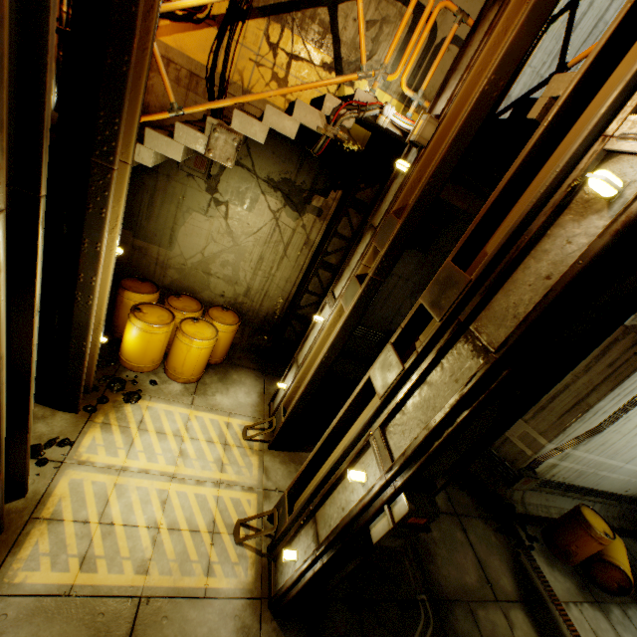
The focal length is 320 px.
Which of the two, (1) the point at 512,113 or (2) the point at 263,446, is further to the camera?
(2) the point at 263,446

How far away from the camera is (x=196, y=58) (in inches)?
217

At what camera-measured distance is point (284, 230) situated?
7.30 m

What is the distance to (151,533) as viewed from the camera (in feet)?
14.2

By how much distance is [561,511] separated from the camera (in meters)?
8.73

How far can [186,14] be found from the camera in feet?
16.9

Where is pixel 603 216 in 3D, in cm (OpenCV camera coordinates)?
(176, -63, 197)

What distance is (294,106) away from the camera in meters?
4.52

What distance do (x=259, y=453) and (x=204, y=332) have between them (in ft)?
8.44

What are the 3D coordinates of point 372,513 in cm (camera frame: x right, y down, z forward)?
(52, 187, 306)

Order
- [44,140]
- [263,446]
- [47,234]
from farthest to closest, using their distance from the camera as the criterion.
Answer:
[47,234]
[263,446]
[44,140]

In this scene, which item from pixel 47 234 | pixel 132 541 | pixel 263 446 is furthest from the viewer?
pixel 47 234

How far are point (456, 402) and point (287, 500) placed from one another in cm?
357

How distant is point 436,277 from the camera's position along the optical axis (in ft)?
10.2

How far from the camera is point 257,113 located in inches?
238

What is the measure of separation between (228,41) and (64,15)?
2.48m

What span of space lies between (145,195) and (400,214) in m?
5.24

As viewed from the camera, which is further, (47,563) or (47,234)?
(47,234)

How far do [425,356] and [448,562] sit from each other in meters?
5.32

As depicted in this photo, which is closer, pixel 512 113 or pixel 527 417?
pixel 512 113

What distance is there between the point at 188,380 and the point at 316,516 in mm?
3904

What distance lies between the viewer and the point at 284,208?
23.1 feet

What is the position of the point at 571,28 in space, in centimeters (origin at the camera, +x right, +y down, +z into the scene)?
(303, -347, 381)
